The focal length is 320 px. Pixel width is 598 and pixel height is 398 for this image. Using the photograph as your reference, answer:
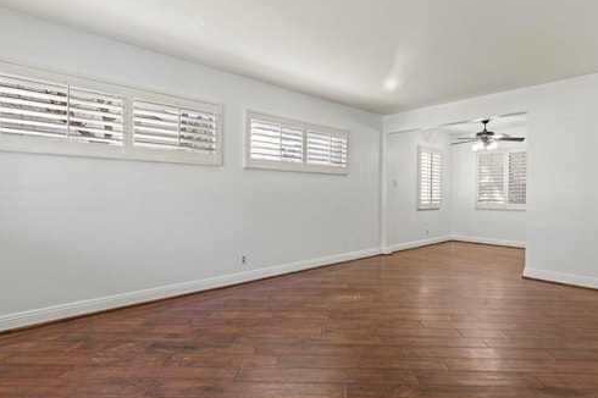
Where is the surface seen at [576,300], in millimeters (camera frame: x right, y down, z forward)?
(2989, 1095, 3252)

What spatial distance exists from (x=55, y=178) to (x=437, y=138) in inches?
279

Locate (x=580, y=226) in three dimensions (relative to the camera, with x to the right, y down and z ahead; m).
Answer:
(3.53, 0.34, 3.79)

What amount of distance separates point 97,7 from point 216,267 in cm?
272

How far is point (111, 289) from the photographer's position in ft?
10.6

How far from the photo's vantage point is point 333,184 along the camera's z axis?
5189 millimetres

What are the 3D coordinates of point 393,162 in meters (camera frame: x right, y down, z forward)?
(1.88, -0.70, 6.19)

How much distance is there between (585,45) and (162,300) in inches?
196

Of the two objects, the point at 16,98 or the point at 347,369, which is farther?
the point at 16,98

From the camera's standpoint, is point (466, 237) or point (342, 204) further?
point (466, 237)

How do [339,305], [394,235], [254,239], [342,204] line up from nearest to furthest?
[339,305], [254,239], [342,204], [394,235]

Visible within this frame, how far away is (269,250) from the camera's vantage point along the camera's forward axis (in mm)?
4402

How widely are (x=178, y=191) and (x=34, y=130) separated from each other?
4.22ft

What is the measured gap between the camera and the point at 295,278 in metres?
4.32

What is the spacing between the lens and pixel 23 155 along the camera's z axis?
9.31ft

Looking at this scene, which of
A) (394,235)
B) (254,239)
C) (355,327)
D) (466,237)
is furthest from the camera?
(466,237)

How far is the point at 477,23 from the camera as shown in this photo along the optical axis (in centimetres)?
261

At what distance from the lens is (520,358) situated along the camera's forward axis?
6.86 feet

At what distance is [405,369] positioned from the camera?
199 centimetres

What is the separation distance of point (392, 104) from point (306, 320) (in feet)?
12.3

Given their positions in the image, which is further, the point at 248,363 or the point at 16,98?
the point at 16,98

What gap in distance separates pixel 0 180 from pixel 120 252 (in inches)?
42.1

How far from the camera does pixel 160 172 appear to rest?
3526 mm
